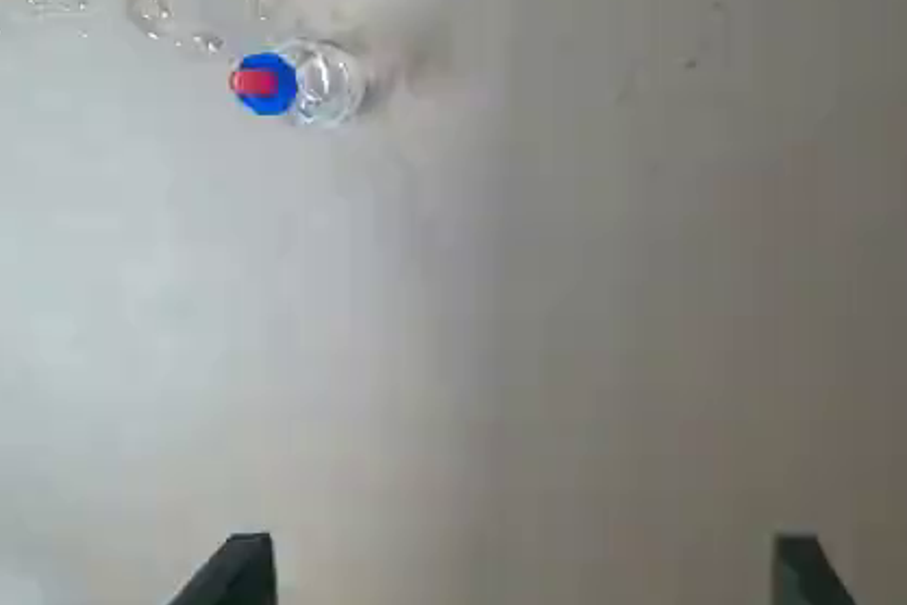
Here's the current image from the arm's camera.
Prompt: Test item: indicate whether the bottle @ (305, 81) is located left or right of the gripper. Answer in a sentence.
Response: With respect to the fingers, the bottle @ (305, 81) is located on the left.

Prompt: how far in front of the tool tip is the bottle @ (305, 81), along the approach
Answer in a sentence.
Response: The bottle @ (305, 81) lies ahead of the gripper tips, along the gripper axis, by 382 mm.

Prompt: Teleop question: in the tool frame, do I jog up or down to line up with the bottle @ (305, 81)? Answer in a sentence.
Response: In the gripper's frame, the vertical direction toward the bottle @ (305, 81) is up.

